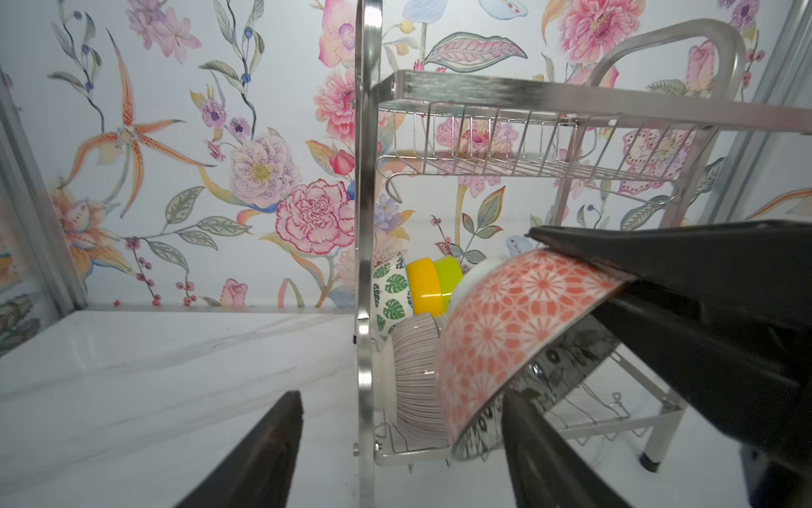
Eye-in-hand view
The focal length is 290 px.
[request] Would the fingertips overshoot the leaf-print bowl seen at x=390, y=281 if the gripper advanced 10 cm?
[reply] no
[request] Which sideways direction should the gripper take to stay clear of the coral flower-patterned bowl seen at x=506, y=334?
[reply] left
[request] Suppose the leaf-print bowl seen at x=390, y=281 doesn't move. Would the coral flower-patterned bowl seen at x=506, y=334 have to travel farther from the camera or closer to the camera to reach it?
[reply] farther
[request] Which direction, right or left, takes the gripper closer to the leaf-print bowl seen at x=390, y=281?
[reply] left
